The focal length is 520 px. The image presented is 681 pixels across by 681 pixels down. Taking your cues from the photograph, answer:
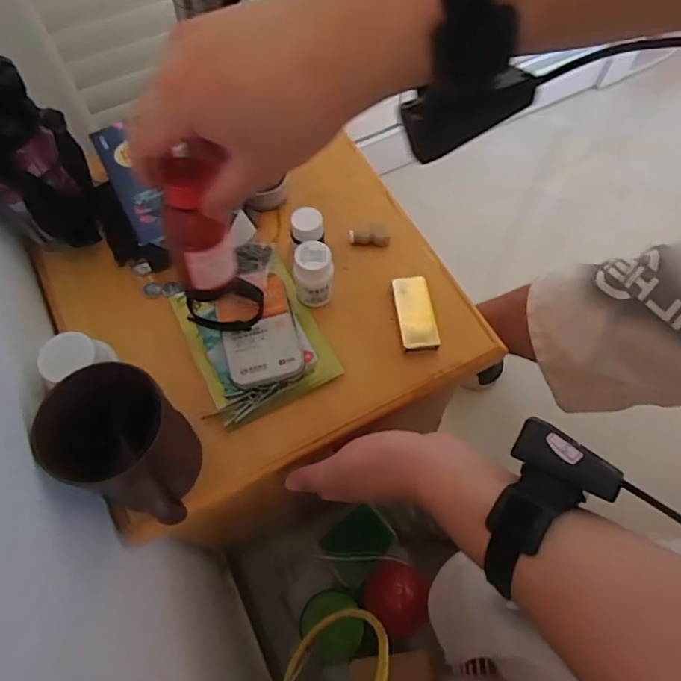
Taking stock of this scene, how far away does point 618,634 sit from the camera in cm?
28.4

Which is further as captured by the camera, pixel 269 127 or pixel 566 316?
pixel 566 316

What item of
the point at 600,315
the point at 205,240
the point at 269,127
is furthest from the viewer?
the point at 600,315

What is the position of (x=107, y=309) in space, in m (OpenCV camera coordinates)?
(-0.224, -0.030, 0.503)

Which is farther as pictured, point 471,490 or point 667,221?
point 667,221

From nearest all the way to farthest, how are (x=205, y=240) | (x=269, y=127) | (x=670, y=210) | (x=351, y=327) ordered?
(x=269, y=127)
(x=205, y=240)
(x=351, y=327)
(x=670, y=210)

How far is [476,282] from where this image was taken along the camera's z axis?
46.51 inches

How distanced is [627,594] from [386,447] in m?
0.173

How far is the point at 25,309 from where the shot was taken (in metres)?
0.463

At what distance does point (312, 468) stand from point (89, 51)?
2.228ft

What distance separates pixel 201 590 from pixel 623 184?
114.4cm

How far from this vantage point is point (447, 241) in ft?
3.928

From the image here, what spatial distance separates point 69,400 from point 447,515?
0.865 feet

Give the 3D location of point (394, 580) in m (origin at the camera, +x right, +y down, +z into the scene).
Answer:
(0.068, 0.301, 0.656)

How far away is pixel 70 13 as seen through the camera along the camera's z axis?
684mm

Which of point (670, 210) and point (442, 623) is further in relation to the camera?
point (670, 210)

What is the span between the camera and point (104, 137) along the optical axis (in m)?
0.533

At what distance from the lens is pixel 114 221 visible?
540 mm

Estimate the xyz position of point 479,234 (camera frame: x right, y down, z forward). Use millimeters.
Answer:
(319, -242, 1196)

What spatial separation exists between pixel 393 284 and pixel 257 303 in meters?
0.129

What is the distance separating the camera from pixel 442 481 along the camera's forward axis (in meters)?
0.371

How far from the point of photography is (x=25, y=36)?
68.3 cm

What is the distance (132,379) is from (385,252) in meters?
0.278
